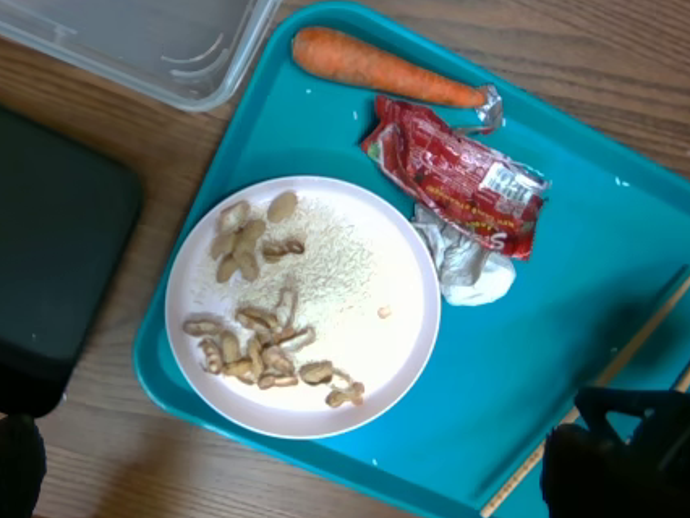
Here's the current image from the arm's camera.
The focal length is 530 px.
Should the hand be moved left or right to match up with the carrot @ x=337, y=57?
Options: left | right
right
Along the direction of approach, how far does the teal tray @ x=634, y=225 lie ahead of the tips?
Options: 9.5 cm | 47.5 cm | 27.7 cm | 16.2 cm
27.7 cm
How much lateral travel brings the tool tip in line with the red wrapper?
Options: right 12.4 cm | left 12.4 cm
right 12.4 cm
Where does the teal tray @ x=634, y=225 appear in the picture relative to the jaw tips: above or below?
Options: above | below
above
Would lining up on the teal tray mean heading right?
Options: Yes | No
Yes
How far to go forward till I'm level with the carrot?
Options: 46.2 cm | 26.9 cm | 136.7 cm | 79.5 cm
26.9 cm
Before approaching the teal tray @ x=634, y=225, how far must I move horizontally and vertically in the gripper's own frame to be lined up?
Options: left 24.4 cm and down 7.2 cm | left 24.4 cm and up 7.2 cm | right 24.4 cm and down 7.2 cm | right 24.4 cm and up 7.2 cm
right 24.4 cm and down 7.2 cm
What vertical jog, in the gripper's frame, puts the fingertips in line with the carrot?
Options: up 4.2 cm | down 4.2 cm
up 4.2 cm
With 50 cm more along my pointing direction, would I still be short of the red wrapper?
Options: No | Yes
No
